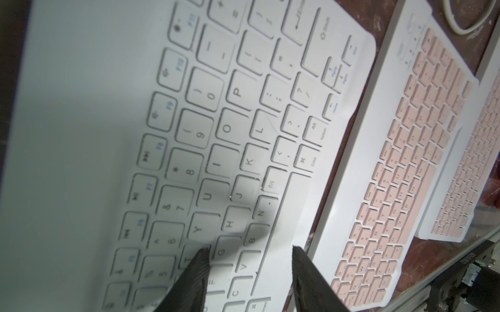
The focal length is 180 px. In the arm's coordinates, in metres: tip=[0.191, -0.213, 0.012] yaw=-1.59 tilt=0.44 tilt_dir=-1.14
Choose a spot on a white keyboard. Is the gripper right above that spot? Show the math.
White keyboard: at (422, 85)
Going straight down, the gripper lands at: (248, 252)
Gap right in the picture ≈ 0.136 m
Gap up in the picture ≈ 0.085 m
Picture right, in the arm's axes = (cos(yaw), sin(yaw)) = (cos(-1.59), sin(-1.59)) = (-0.019, -1.000)
Picture up, in the arm's axes = (-sin(yaw), cos(yaw)) = (1.000, -0.019)
Move = gap right × picture right + gap up × picture up = 0.136 × (-0.019, -1.000) + 0.085 × (1.000, -0.019) = (0.082, -0.138) m
Goal = tip + move = (0.191, -0.213) + (0.082, -0.138) = (0.273, -0.351) m
Length of the move = √(0.082² + (-0.138)²) = 0.161 m
Lined up (within 0.02 m)? 0.161 ≥ 0.02, so no
